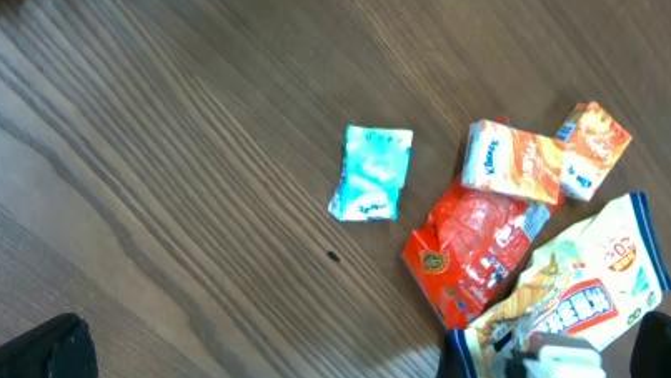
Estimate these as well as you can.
**Fingertips to the orange carton at (593,139): how far, in m?**
0.425 meters

**How far does the red pouch at (472,242) sit to either side of the jaws, in m?**
right: 0.086 meters

**From the tips of the fingers, how far forward along the approach axis is the red pouch at (472,242), in m?**
0.284 meters

